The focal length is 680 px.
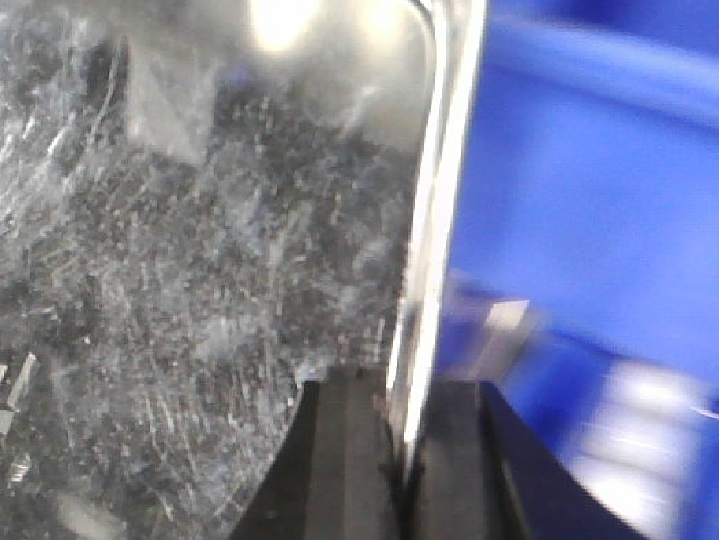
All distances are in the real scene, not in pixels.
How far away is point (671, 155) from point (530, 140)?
58 millimetres

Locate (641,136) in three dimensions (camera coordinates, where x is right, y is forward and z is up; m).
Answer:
(0.110, 0.260, 0.052)

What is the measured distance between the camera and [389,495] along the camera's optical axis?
0.093m

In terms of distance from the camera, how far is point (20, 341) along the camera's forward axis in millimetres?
173

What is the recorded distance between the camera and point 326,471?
9.4cm

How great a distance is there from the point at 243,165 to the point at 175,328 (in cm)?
4.2

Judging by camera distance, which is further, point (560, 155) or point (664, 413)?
point (664, 413)

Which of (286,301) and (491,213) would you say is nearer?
(286,301)

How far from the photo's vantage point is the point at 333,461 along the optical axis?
9.6 cm

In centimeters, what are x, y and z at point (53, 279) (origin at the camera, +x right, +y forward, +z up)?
(-7.5, 17.2, -0.2)

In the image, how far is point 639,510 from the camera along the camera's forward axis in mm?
341

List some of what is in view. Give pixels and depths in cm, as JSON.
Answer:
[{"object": "blue bin", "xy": [635, 211], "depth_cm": 31.0}, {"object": "silver tray", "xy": [181, 240], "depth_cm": 16.8}]

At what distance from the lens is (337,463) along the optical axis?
0.095m

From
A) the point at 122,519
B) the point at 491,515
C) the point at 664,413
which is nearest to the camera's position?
the point at 491,515

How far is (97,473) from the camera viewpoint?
0.159m

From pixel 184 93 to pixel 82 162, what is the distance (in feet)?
0.104

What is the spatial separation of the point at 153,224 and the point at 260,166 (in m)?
0.030

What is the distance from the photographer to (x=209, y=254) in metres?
0.165
